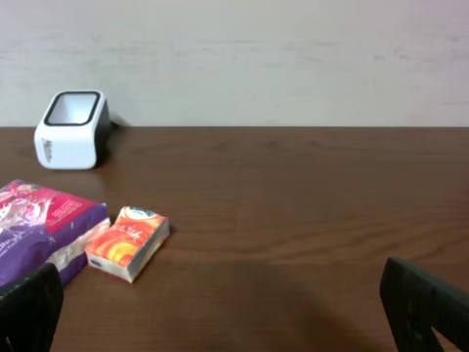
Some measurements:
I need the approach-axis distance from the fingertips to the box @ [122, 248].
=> 16.6 centimetres.
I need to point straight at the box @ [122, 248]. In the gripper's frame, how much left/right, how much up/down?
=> Left: 8.8 centimetres; down: 11.3 centimetres.
